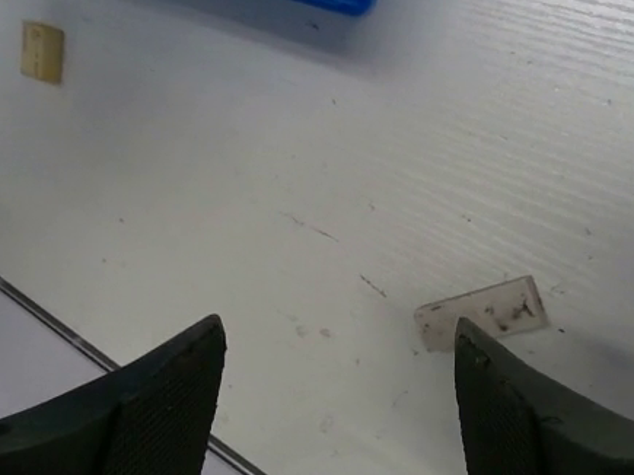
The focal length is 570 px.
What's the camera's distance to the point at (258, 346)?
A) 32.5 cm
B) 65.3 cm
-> A
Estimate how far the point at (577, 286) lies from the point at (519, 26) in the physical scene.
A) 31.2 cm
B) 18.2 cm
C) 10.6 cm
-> C
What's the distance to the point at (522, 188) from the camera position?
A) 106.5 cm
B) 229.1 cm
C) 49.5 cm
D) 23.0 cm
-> D
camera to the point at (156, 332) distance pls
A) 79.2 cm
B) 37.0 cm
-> B
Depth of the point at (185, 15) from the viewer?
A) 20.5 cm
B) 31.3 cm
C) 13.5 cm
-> B
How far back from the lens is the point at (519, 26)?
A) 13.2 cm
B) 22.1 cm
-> B
